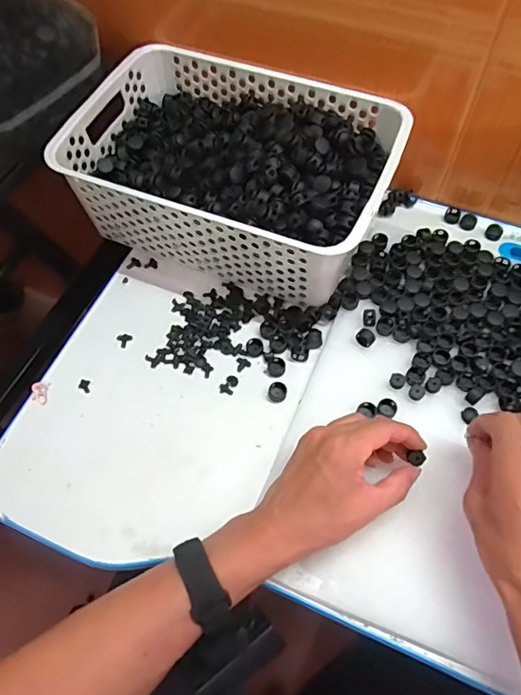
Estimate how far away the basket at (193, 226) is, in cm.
55.2
